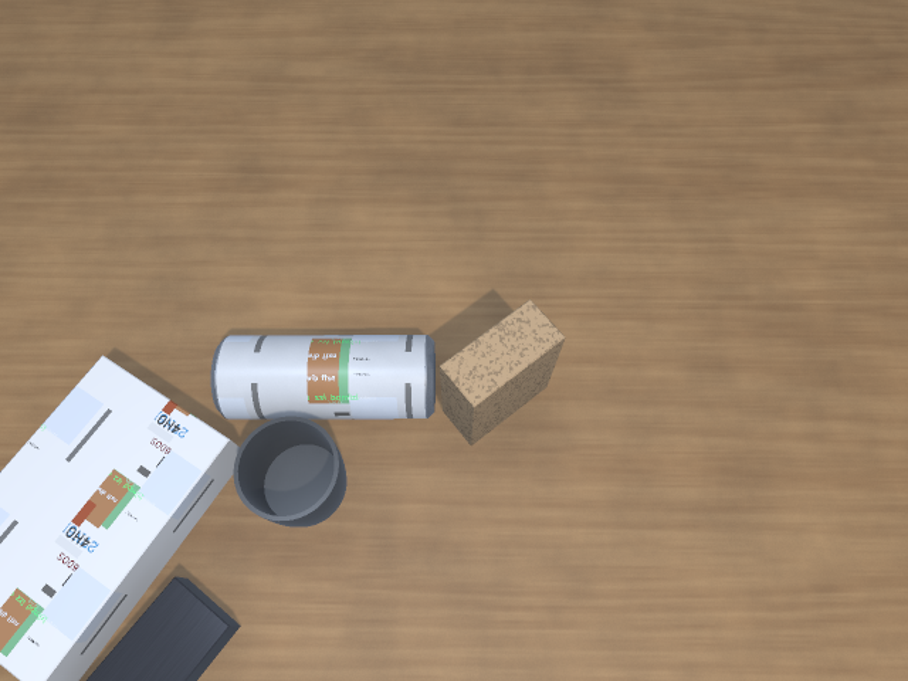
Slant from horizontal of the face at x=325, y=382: 26 deg
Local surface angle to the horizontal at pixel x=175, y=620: 0 deg
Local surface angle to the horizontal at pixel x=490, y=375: 0 deg
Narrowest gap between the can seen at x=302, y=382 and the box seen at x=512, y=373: 0.2 inches
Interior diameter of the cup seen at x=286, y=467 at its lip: 2.1 inches
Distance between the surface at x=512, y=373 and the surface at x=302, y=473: 6.2 inches
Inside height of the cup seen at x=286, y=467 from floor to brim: 1.8 inches
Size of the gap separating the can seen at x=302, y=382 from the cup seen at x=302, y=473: 0.3 inches
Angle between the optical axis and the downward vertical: 22 deg
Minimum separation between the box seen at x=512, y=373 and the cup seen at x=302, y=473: 2.7 inches
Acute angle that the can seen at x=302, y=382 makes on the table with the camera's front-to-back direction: 89 deg
